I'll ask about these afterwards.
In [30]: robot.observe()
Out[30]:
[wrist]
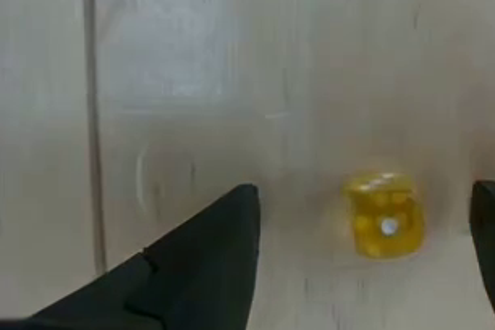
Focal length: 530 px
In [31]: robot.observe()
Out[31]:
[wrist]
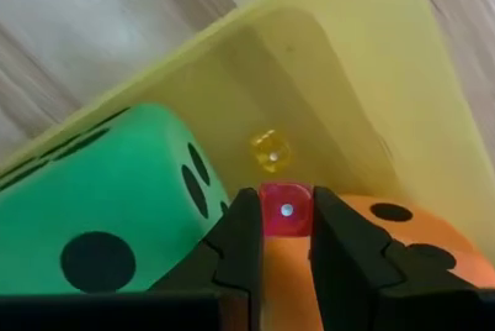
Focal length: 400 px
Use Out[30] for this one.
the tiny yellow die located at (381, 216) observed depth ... 11 cm.
